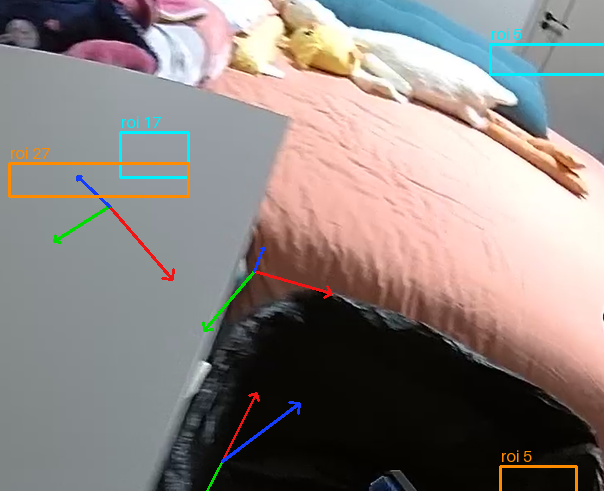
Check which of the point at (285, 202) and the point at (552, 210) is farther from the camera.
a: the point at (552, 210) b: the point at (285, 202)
a: the point at (552, 210)
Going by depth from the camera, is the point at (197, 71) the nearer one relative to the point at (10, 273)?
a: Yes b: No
b: No
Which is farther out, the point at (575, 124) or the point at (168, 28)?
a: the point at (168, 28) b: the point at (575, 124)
b: the point at (575, 124)
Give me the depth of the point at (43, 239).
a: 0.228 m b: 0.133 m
a: 0.228 m
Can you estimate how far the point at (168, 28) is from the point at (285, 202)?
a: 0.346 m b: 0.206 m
a: 0.346 m
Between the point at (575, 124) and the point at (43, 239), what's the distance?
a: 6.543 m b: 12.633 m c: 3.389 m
c: 3.389 m
